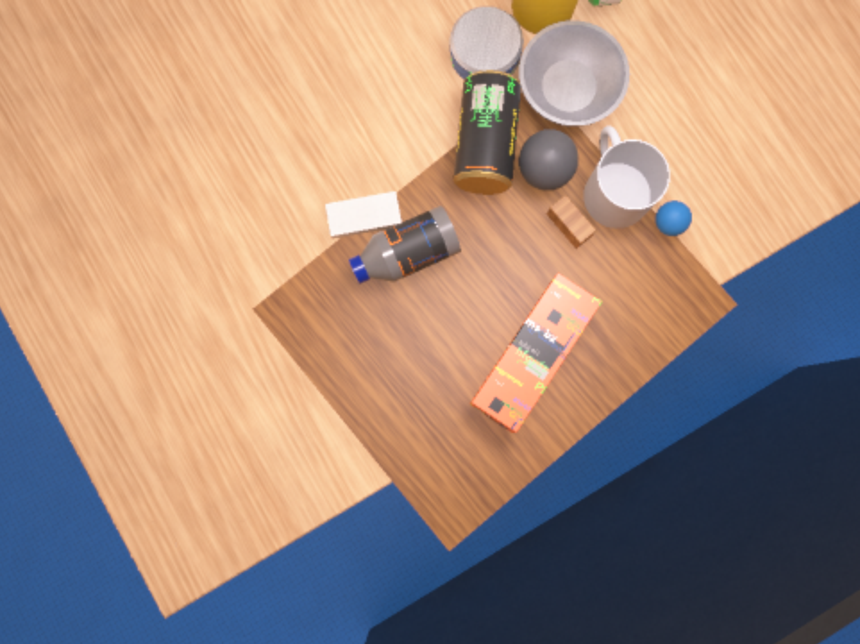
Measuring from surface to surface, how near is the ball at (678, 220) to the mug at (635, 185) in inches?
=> 0.3
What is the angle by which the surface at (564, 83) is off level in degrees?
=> 0
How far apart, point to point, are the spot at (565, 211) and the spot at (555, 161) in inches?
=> 2.4
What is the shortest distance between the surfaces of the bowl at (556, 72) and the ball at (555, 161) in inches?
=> 0.4
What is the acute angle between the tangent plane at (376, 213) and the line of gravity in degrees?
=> 90
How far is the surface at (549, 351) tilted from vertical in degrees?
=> 90
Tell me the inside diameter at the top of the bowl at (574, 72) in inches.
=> 4.5
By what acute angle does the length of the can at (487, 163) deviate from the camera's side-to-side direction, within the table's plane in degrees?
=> 84
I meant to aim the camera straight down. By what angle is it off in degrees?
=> 8
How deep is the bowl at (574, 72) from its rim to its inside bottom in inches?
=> 1.3
